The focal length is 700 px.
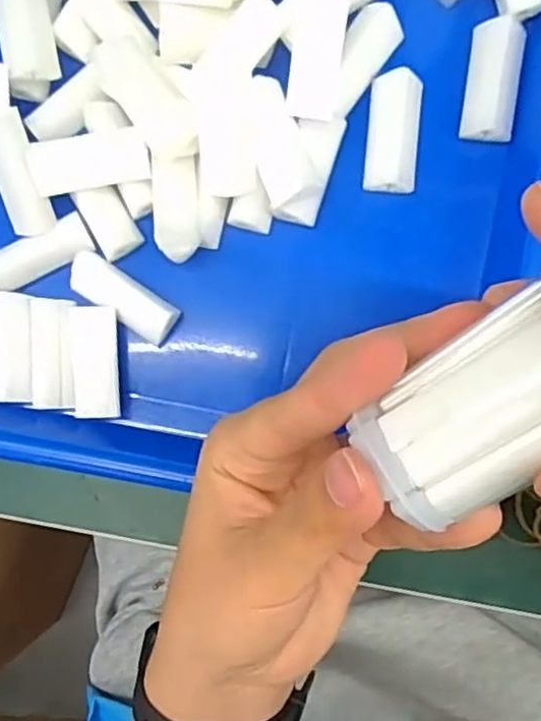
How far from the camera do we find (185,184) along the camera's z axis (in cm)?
28.5

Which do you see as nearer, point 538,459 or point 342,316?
point 538,459

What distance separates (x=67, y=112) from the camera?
29.8cm

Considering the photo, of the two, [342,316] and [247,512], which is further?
[342,316]

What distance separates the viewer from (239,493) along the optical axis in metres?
0.211

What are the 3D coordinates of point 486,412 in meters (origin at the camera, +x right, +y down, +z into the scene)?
(0.049, 0.012, 0.160)

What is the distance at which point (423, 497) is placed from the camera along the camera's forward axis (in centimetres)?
16.4

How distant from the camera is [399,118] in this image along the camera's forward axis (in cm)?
29.9

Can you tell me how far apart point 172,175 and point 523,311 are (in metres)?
0.170

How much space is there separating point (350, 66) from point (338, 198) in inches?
2.08

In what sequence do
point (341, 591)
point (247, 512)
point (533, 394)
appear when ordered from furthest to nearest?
point (341, 591)
point (247, 512)
point (533, 394)

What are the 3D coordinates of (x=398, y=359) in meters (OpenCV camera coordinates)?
(0.032, 0.000, 0.179)

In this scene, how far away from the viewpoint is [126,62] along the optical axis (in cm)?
27.8

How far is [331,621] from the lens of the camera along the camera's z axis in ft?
0.760

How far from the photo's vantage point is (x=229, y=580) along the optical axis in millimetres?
202

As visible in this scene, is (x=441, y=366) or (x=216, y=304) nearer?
(x=441, y=366)

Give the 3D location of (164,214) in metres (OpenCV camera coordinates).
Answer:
(-0.041, -0.056, 0.278)

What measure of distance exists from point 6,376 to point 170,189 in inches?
3.98

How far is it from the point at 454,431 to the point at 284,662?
0.369 ft

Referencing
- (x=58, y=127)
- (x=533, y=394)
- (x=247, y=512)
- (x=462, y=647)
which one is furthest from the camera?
(x=462, y=647)

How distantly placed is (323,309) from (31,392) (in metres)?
0.128

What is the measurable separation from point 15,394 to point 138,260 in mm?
76

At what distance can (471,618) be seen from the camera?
0.365 meters
